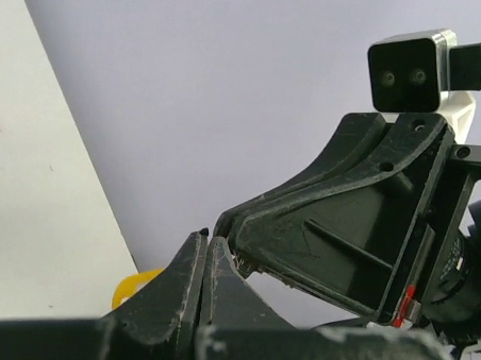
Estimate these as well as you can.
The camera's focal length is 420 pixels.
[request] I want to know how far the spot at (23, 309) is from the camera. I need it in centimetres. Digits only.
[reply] 50.2
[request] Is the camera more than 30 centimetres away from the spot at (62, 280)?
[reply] yes
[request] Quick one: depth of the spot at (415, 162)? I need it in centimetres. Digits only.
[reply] 19.8
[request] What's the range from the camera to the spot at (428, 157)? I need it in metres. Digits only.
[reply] 0.196
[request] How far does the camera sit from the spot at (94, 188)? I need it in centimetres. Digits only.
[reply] 72.9
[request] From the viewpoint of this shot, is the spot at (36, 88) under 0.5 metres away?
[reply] no
